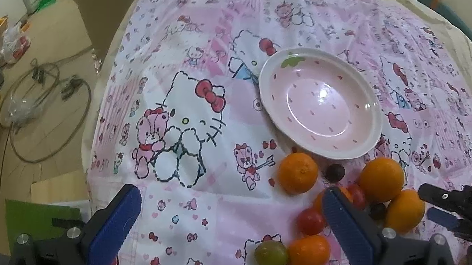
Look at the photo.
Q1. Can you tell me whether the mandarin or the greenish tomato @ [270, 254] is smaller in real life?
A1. the greenish tomato

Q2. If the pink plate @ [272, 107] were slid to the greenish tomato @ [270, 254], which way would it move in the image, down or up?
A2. down

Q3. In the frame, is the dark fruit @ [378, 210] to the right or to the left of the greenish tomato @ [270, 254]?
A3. right

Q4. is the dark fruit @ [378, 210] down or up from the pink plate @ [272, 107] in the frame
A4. down

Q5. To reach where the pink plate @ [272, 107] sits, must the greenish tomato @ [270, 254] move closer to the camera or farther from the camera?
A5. farther

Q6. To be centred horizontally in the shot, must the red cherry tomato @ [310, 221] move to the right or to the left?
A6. left

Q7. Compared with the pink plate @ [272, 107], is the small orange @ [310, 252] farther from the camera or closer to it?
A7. closer

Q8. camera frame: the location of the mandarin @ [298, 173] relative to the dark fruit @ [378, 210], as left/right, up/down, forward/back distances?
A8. left by 12.0 cm, then up by 6.0 cm, then back by 0.2 cm

